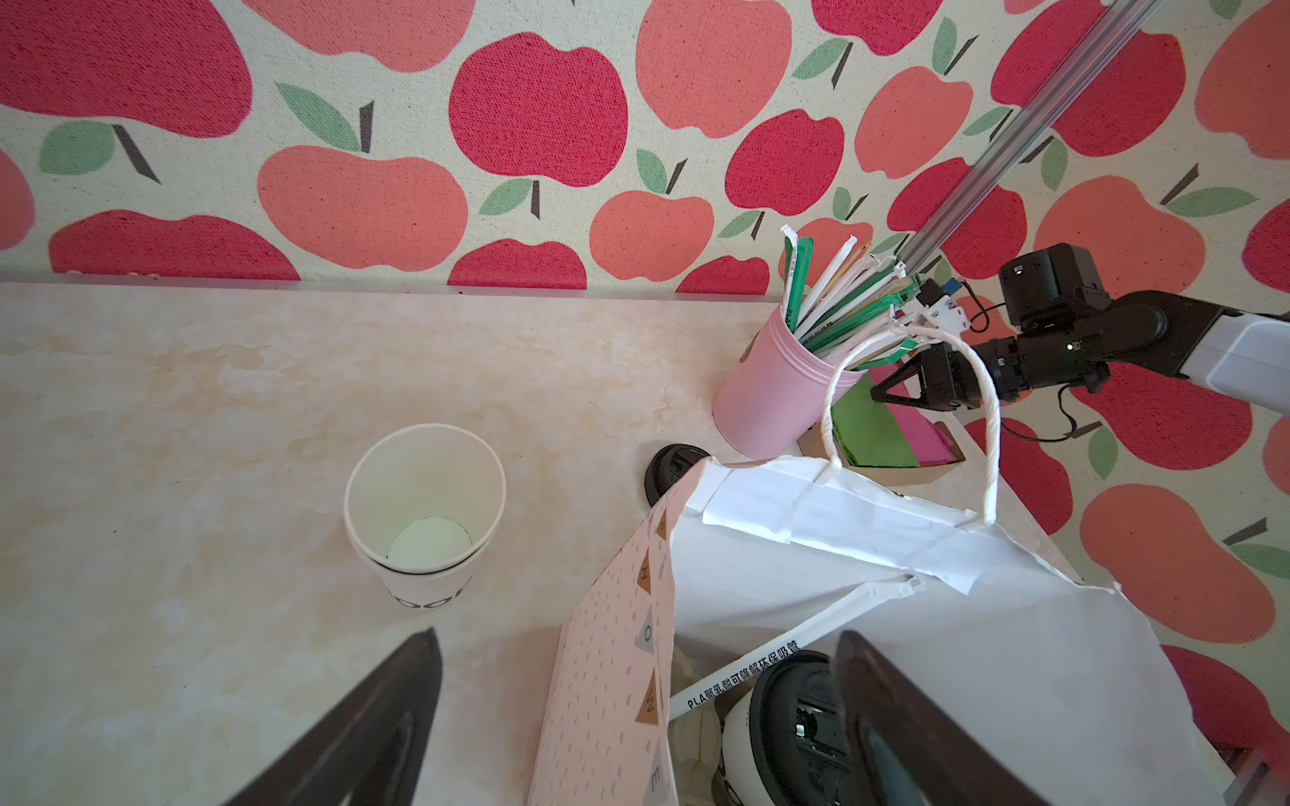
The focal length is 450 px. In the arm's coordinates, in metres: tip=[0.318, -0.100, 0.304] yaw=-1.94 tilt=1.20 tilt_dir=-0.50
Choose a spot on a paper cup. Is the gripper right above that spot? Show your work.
Paper cup: pixel (427, 479)
Where the gripper would land: (497, 761)
Gap right in the image ~ -0.084 m
Gap up in the image ~ 0.145 m
Image right, in the arm's axes = (cos(yaw), sin(yaw)) = (cos(-1.94), sin(-1.94)) = (-0.361, -0.933)
Image up, in the arm's axes = (-sin(yaw), cos(yaw)) = (0.933, -0.361)
Move = gap right * image right + gap up * image up = -0.084 * (-0.361, -0.933) + 0.145 * (0.933, -0.361) = (0.166, 0.026) m
Target = tip + move = (0.318, -0.100) + (0.166, 0.026) = (0.484, -0.074) m
Distance to move = sqrt(0.166**2 + 0.026**2) = 0.168 m
Lined up (within 0.02 m)? 0.168 >= 0.02, so no
